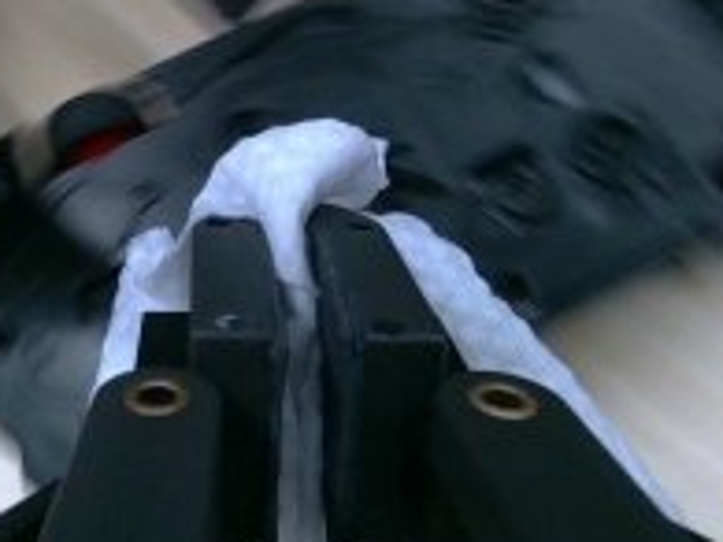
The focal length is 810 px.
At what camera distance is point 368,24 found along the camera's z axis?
4.67 inches

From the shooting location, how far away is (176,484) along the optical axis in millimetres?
57

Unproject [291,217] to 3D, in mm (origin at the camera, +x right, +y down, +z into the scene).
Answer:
(-8, -6, 94)

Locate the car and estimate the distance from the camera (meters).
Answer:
(528, 113), 0.109 meters

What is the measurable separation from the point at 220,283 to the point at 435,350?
22mm

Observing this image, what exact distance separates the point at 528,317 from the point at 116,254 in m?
0.06

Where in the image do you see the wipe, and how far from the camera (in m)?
[287,183], 0.095 m

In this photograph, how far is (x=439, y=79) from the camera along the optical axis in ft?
0.37

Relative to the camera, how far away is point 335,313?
0.08 m

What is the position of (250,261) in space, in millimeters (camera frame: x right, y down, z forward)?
(-12, -1, 85)

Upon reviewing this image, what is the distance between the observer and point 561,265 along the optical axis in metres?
0.10

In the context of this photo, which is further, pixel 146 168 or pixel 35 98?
pixel 35 98

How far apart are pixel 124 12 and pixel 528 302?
0.12 metres

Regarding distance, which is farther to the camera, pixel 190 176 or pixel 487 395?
pixel 190 176

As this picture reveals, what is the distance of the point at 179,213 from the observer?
0.365 ft

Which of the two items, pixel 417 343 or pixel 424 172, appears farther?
pixel 424 172

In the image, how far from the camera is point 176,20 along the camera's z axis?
0.18 meters

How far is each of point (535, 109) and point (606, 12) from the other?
0.04 meters

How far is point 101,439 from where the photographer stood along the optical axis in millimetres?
61
